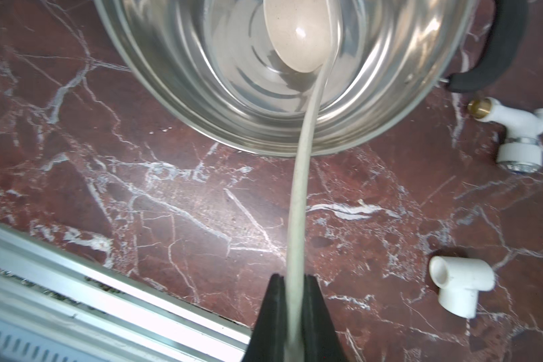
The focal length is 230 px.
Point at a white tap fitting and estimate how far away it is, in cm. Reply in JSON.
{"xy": [516, 135], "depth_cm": 27.6}
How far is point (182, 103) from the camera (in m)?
0.17
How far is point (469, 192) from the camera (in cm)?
29.8
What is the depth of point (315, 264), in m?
0.29
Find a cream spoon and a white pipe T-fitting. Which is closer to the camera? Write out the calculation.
Cream spoon: pixel (299, 22), depth ≈ 20.3 cm
White pipe T-fitting: pixel (462, 284), depth ≈ 26.7 cm
Compare the depths: 20.3 < 26.7
Closer to the camera: cream spoon
